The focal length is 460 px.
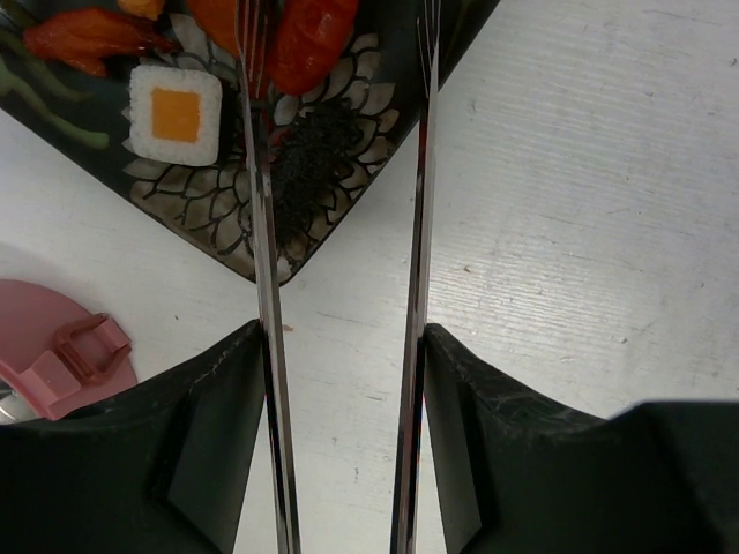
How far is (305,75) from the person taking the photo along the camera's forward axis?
0.614 ft

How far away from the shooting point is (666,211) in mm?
220

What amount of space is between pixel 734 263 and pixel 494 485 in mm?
232

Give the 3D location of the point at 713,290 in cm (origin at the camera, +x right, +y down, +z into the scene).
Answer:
(18.1, 0.5, 23.0)

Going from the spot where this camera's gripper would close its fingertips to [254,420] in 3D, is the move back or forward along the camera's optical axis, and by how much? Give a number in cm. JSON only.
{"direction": "back", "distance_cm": 1.9}

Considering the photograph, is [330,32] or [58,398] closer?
[330,32]

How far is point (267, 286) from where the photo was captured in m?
0.153

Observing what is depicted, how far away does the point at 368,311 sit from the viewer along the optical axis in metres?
0.254

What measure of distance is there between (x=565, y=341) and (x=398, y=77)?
162 mm

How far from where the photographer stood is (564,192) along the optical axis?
222 mm

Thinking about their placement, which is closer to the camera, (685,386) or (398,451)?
(398,451)

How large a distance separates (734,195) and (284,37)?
8.64 inches

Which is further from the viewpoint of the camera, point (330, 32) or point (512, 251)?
point (512, 251)

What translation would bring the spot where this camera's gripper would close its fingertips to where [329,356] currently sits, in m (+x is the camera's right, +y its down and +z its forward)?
(-0.013, 0.027, 0.116)

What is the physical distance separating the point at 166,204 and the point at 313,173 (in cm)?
7.6

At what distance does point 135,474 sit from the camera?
64mm

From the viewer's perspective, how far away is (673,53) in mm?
198

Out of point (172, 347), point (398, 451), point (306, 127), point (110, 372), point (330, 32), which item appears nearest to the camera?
point (398, 451)

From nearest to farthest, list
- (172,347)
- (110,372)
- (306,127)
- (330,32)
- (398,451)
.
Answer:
(398,451), (330,32), (306,127), (110,372), (172,347)

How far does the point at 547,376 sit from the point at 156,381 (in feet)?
0.728

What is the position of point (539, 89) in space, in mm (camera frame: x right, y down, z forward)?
(83, -89, 208)

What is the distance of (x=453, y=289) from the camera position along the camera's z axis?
0.801ft

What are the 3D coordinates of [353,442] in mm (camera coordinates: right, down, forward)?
(-4, 101, 285)

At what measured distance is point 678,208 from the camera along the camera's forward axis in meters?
0.219

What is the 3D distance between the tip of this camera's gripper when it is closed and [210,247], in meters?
0.105

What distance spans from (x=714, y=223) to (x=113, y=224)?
31.3cm

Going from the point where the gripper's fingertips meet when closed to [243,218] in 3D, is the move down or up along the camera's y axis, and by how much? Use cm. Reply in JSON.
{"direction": "up", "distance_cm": 4.8}
